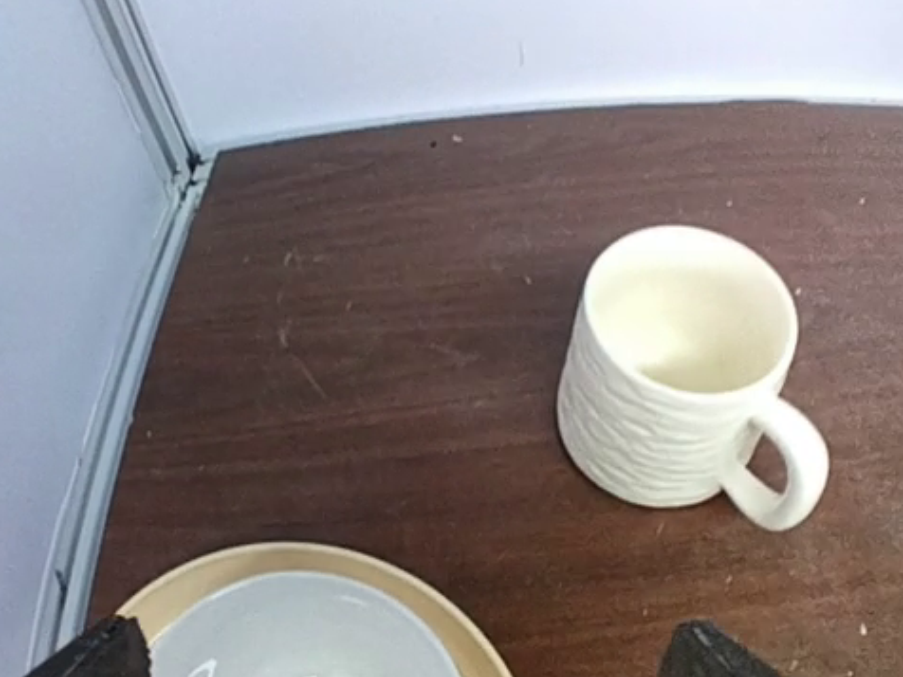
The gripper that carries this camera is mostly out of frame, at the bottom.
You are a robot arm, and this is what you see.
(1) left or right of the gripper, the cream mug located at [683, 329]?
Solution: Right.
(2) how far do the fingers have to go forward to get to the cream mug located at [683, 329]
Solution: 201 millimeters from the fingertips.
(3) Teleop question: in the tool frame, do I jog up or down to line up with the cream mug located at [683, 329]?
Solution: Go down.
